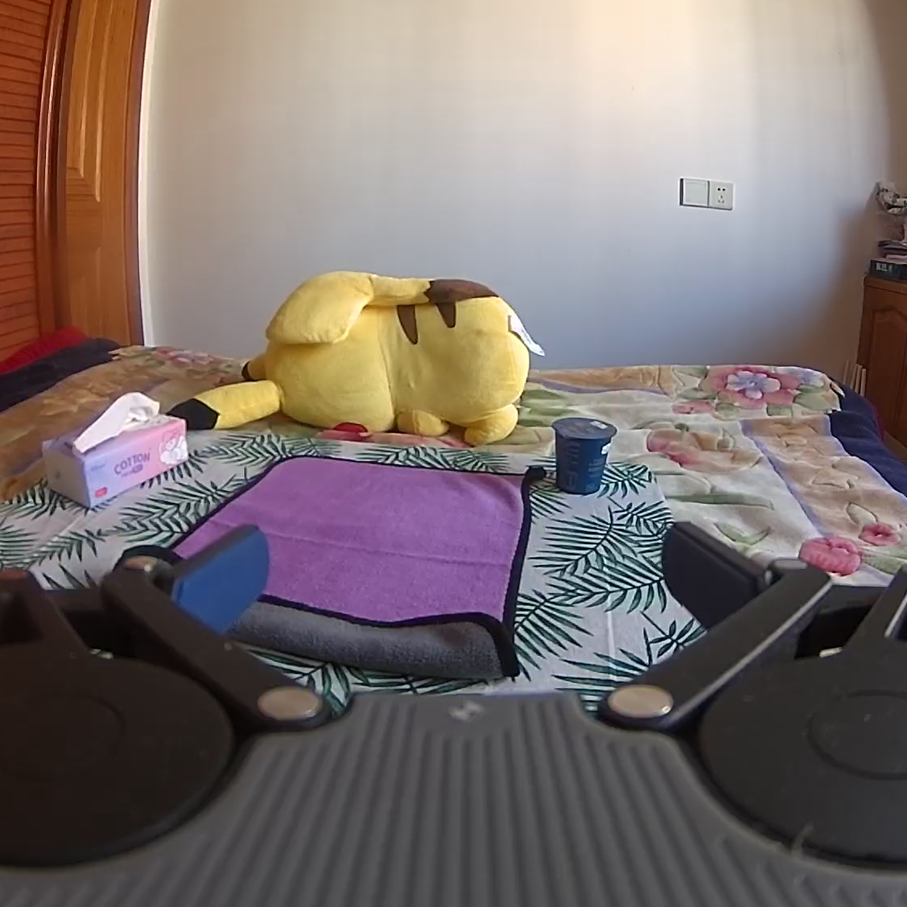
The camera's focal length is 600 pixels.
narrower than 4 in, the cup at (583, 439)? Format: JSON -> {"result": true}
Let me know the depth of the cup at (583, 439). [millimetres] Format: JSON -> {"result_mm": 577}
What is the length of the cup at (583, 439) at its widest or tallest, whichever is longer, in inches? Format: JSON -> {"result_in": 3.1}
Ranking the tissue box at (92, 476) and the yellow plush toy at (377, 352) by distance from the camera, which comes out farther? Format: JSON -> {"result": "yellow plush toy"}
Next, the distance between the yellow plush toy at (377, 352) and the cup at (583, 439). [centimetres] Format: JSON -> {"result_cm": 33.7}
